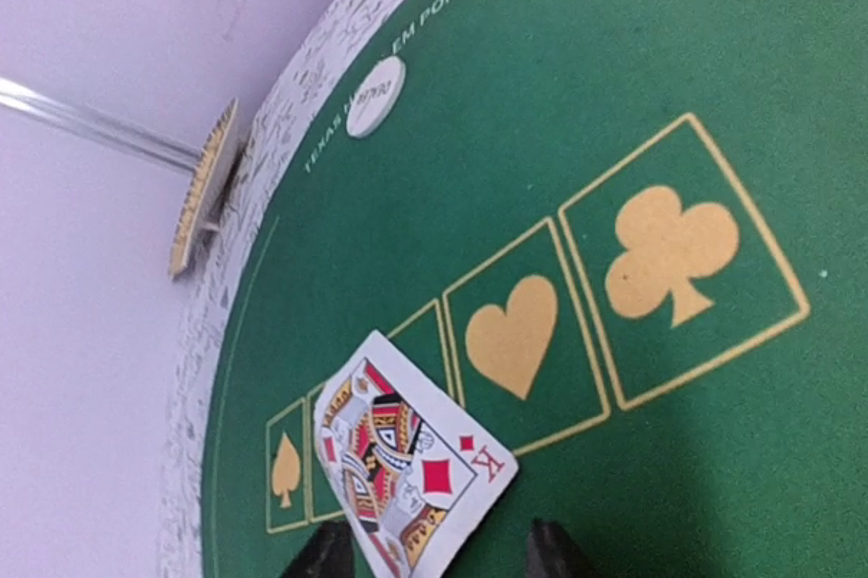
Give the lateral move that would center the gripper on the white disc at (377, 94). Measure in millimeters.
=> 32 mm to the left.
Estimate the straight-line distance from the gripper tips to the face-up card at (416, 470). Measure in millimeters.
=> 36 mm in a straight line.
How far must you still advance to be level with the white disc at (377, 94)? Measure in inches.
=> 7.5 in.
